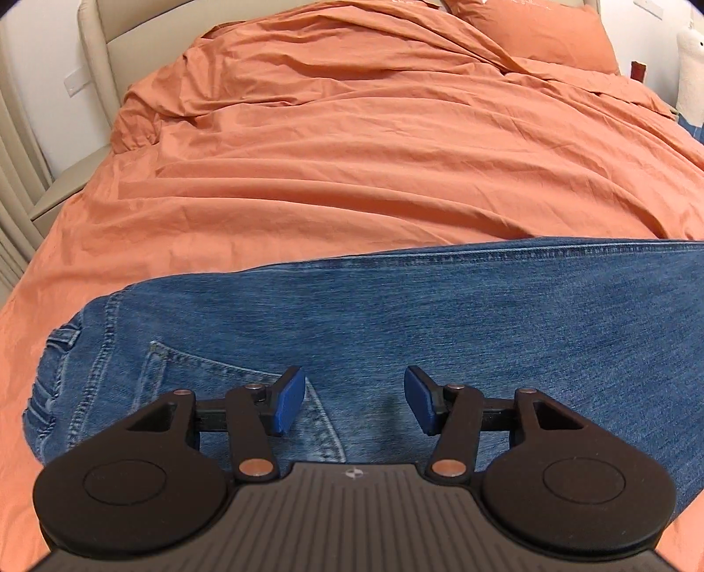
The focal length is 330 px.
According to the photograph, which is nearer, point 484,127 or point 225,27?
point 484,127

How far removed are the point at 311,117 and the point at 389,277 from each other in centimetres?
34.1

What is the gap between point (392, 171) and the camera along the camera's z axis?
13.06 inches

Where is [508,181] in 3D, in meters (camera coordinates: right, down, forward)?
(0.170, -0.123, 0.315)

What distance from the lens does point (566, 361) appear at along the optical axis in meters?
0.193

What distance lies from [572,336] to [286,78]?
650mm

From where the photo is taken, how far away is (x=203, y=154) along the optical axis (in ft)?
1.424

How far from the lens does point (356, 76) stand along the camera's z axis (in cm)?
56.7

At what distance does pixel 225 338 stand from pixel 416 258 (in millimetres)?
155

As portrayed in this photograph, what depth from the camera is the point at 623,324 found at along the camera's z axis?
201 millimetres

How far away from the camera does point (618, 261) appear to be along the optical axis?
0.780 feet

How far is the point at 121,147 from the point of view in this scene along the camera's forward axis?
0.624 m

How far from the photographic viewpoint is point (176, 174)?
0.400m

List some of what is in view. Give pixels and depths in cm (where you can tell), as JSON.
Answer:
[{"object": "waistband", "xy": [57, 365]}, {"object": "back pocket", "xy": [213, 378], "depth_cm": 19.4}, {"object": "jeans", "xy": [396, 317], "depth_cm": 22.9}]

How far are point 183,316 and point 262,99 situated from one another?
0.498 m

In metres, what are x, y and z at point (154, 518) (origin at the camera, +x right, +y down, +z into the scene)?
(-0.035, 0.039, 0.040)

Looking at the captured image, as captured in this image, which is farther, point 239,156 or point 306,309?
point 239,156

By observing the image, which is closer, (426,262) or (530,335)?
(530,335)
